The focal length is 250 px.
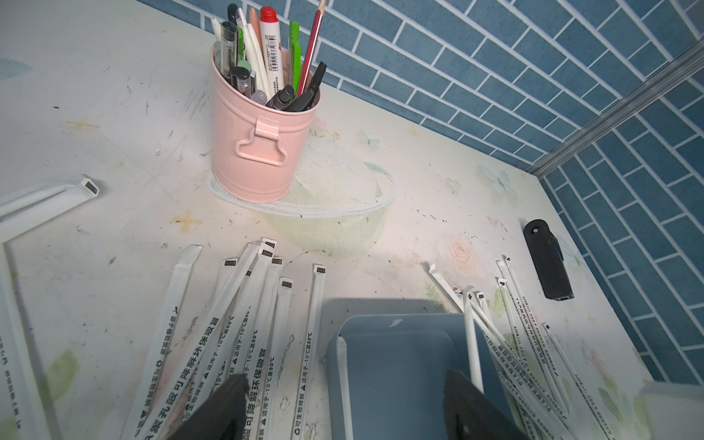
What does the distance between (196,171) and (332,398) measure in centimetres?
25.6

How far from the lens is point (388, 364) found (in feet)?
0.84

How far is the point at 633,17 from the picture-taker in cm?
45.1

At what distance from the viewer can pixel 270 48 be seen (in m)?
0.22

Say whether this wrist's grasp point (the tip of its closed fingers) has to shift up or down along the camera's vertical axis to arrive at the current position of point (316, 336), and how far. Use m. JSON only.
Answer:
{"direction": "down", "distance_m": 0.042}

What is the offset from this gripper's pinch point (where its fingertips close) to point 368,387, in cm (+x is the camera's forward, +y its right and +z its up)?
(14.2, 2.4, -8.6)

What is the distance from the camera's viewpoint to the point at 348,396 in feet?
0.70

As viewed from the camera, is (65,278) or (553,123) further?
(553,123)

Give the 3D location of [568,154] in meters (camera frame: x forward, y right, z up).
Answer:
(0.682, 0.623, 0.210)

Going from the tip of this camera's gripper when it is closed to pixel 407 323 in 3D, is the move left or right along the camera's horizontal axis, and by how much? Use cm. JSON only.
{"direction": "right", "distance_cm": 7.1}

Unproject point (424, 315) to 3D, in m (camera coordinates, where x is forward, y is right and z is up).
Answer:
(0.260, 0.084, -0.079)

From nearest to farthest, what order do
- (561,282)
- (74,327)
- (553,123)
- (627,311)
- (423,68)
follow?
(74,327) < (561,282) < (423,68) < (627,311) < (553,123)

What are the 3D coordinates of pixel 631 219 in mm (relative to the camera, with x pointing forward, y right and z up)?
(565, 662, 37)

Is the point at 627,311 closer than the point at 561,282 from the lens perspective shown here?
No

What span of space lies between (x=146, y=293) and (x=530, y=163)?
36.63 inches

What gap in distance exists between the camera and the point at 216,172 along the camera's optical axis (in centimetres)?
26.7

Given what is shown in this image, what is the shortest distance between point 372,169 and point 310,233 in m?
0.17

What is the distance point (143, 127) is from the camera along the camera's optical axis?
0.881 feet

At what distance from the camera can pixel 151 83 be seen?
0.30 m

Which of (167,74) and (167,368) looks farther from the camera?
(167,74)

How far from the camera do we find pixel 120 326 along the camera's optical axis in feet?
0.60

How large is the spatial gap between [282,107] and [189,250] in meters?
0.15

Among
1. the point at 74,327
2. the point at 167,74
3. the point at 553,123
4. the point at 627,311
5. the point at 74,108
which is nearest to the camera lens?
the point at 74,327

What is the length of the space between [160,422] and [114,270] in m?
0.12

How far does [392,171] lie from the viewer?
428 millimetres

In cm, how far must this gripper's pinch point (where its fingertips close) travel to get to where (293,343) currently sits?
14.8

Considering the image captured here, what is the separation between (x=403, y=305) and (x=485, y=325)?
136mm
